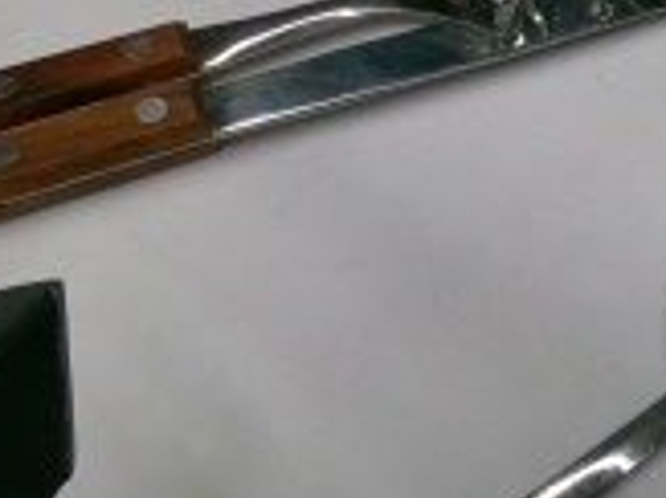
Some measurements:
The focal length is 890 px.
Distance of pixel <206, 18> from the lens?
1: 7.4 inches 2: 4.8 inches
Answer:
1
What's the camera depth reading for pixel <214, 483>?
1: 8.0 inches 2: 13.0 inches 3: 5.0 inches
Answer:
3
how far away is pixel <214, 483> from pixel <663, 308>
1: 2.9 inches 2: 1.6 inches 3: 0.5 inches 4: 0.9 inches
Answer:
1
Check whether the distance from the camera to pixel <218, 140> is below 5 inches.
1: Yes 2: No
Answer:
2
